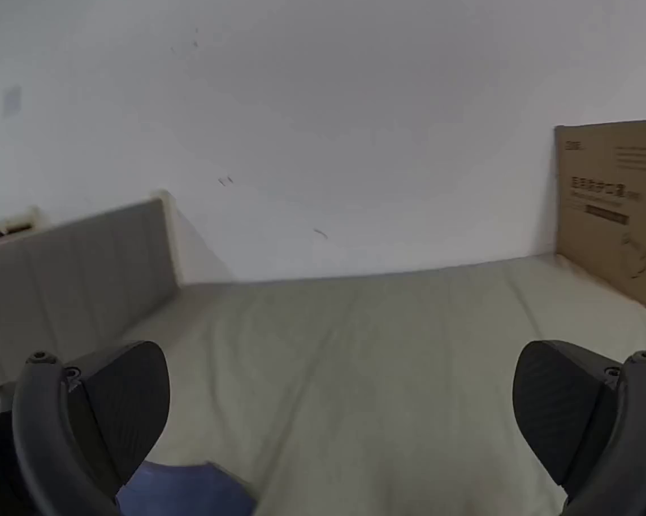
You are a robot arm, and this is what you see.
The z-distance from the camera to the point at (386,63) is 93.6 cm.
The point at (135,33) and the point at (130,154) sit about 52.1 cm from each other.
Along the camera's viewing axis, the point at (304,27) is 91.8 cm out.
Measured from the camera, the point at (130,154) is 112.3 cm away.
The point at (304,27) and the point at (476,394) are 117.9 cm apart.
